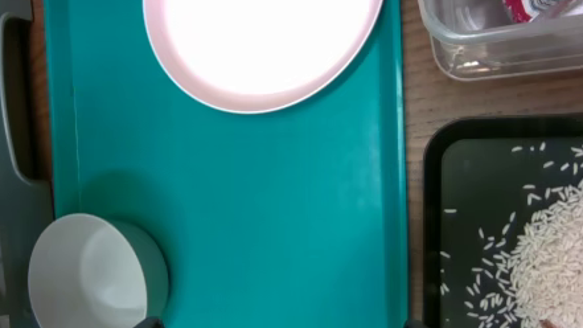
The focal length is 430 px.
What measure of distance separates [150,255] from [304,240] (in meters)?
0.127

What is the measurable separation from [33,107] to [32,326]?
0.202 metres

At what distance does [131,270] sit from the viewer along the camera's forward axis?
364 mm

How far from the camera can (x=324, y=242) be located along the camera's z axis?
1.022 feet

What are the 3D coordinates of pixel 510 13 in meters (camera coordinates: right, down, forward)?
(0.115, -0.078, 0.230)

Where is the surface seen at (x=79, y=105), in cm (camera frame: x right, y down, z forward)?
(-19.2, -5.3, 38.6)

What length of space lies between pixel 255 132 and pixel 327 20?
0.096 meters

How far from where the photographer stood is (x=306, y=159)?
0.316 meters

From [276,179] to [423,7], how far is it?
168 millimetres

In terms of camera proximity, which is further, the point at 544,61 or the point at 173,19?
the point at 173,19

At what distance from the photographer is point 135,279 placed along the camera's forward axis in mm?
362

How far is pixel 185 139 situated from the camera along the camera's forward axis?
34.9 cm

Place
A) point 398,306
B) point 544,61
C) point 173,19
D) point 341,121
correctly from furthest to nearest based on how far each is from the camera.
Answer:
point 173,19, point 341,121, point 398,306, point 544,61

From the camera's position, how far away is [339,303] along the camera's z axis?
0.308 metres

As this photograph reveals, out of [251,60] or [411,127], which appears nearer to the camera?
[411,127]

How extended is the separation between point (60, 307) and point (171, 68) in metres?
0.218

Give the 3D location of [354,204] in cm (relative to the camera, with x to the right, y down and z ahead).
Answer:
(4.5, 2.9, 30.5)

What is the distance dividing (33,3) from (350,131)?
333 millimetres

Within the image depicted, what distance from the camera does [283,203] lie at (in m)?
0.322

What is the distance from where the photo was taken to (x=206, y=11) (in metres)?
0.336

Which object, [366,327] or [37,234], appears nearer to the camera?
[366,327]

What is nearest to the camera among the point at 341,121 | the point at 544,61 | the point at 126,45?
the point at 544,61

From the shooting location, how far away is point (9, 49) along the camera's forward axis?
1.275 feet
